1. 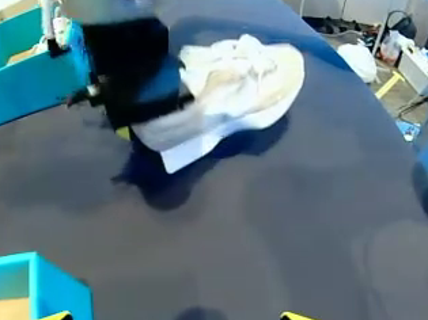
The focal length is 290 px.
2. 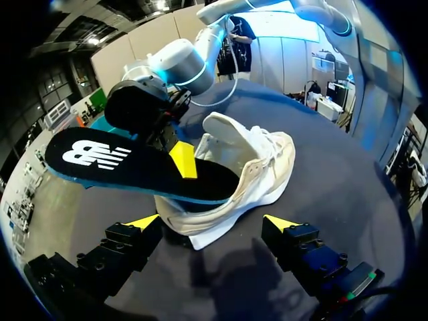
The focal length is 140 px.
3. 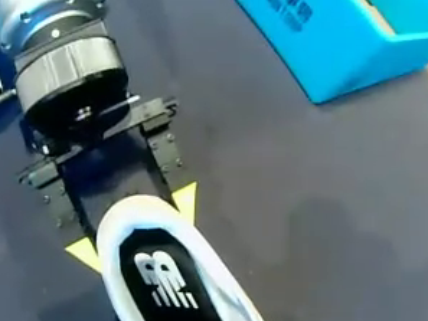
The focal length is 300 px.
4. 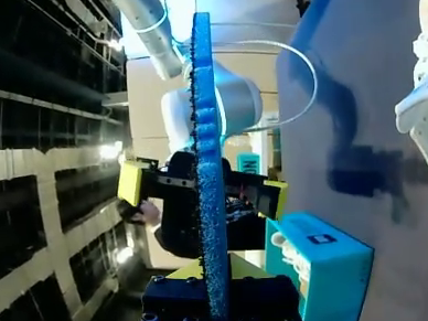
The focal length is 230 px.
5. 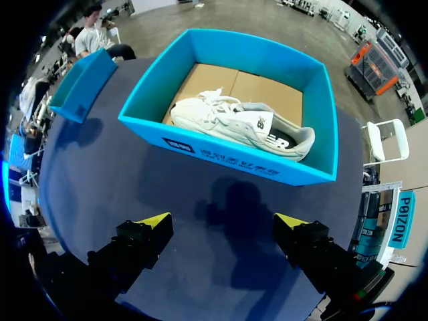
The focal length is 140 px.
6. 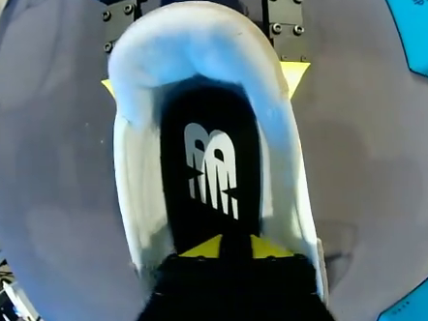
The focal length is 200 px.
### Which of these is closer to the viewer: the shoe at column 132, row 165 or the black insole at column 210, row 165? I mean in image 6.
shoe

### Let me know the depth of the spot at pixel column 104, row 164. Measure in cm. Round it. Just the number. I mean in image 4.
607

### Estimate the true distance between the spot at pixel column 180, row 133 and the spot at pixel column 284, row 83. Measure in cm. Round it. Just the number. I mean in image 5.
36

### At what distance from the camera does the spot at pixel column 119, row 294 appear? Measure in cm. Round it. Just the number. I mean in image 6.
17

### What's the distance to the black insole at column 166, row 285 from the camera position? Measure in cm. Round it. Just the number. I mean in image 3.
22

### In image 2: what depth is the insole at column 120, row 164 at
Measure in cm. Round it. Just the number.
9

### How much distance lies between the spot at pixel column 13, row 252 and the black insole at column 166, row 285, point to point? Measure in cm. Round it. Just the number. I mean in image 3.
16

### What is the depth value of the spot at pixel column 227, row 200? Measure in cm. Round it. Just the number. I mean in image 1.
42

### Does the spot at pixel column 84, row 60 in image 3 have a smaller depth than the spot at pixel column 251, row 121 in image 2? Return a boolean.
true

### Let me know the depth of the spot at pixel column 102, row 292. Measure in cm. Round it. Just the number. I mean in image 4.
515

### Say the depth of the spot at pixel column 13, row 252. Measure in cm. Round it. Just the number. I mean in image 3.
24

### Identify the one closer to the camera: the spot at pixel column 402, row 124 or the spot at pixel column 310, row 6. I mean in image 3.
spot at pixel column 310, row 6

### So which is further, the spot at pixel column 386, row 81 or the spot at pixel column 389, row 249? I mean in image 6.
spot at pixel column 389, row 249

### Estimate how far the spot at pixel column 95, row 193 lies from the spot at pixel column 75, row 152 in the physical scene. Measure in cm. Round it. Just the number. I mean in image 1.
11

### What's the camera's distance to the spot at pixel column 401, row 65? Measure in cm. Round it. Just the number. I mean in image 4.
25

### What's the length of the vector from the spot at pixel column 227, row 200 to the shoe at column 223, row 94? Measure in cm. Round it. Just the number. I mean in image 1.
16

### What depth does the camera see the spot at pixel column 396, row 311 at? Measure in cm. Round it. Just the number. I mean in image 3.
30

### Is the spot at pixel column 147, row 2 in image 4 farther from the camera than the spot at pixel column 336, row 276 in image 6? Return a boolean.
true

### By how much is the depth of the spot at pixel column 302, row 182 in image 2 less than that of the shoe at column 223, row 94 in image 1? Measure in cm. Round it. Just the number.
12

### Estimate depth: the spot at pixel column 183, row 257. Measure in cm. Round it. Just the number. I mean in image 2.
19

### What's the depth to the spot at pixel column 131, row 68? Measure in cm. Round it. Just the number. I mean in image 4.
207

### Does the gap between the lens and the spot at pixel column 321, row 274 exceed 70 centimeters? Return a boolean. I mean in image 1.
false

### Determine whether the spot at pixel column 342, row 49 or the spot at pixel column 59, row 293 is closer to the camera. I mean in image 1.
spot at pixel column 59, row 293

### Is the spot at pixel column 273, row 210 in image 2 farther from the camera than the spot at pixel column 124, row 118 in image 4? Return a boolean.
false

